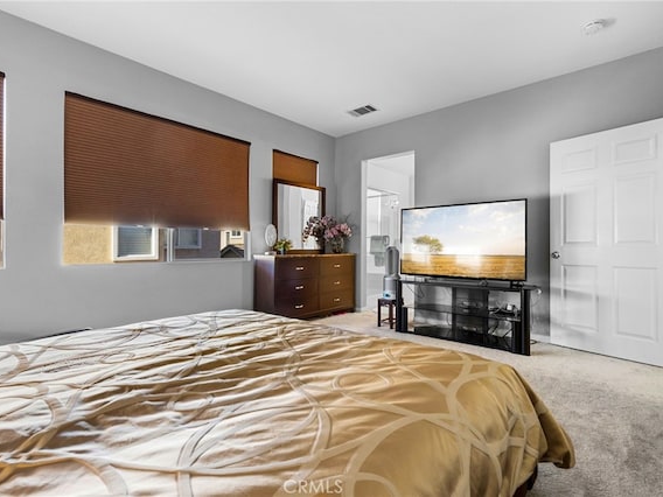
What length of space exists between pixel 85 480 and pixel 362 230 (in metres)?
4.88

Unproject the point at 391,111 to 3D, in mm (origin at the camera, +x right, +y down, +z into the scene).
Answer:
(805, -1813, 4652)

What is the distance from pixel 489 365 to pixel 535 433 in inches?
9.8

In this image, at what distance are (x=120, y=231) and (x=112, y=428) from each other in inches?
121

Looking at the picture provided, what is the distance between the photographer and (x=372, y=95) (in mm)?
4169

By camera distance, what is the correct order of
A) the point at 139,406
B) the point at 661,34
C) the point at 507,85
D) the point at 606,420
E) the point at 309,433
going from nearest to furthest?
the point at 309,433 → the point at 139,406 → the point at 606,420 → the point at 661,34 → the point at 507,85

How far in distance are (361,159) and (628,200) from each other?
11.0 ft

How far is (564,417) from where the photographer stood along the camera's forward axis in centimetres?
200

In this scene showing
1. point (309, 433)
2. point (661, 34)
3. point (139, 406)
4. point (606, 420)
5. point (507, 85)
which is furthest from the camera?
point (507, 85)

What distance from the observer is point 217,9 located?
2750 millimetres

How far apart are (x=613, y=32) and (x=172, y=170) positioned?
4.25 m

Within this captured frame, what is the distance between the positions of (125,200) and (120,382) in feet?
9.17

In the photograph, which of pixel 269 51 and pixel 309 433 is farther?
pixel 269 51

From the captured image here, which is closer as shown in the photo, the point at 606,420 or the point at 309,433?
the point at 309,433

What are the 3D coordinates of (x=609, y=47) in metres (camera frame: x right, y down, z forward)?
(2.51, -1.81, 3.08)

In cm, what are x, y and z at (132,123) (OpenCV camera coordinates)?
(-190, -120, 349)

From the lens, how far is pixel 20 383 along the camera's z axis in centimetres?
113

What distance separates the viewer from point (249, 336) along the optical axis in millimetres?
1635

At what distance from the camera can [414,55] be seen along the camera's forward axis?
10.8ft

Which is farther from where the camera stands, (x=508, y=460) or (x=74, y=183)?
(x=74, y=183)

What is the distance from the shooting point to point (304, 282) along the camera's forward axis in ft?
15.2

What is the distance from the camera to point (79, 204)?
3.18 m

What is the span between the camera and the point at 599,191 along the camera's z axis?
3.17 m
